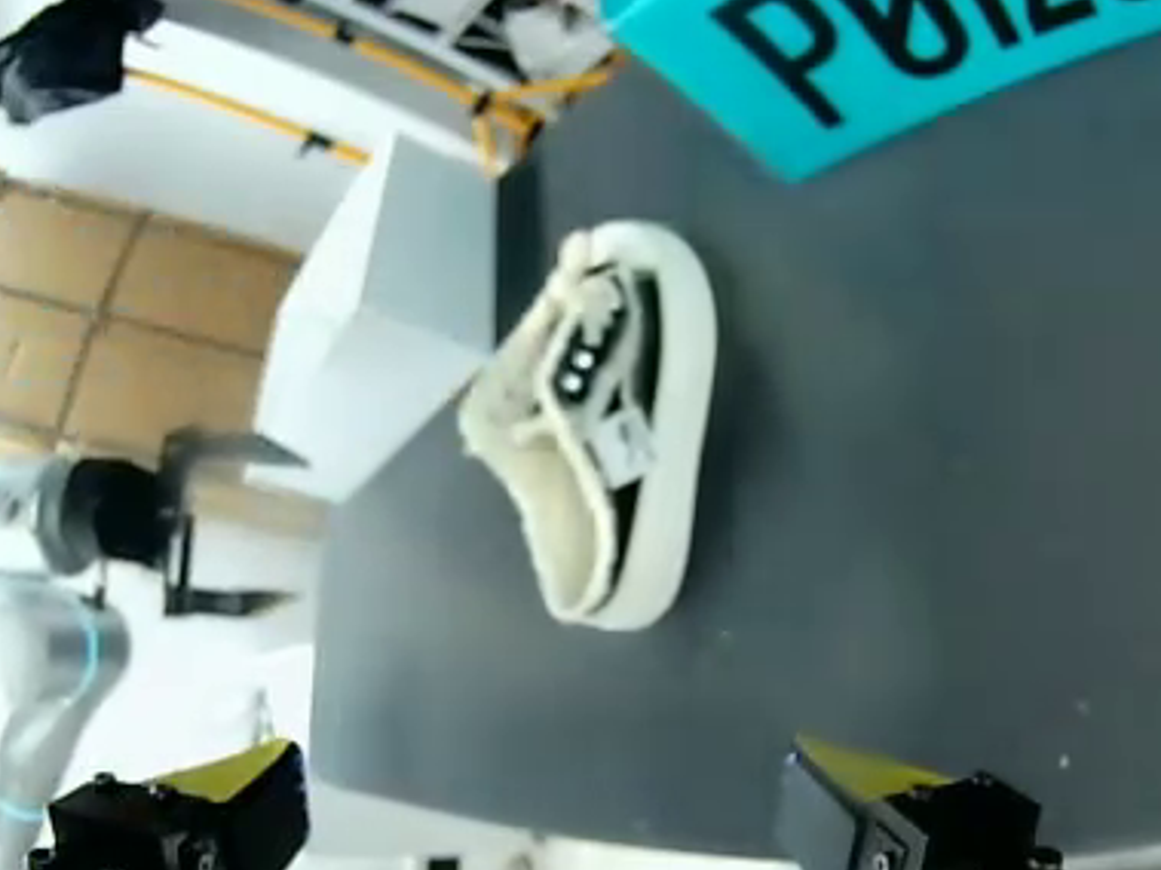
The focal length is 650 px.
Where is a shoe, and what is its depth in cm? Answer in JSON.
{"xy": [608, 427], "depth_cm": 33.0}
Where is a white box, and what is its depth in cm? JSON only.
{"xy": [378, 304], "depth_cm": 51.7}
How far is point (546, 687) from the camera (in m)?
0.42
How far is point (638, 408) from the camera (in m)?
0.34
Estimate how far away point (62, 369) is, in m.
1.23
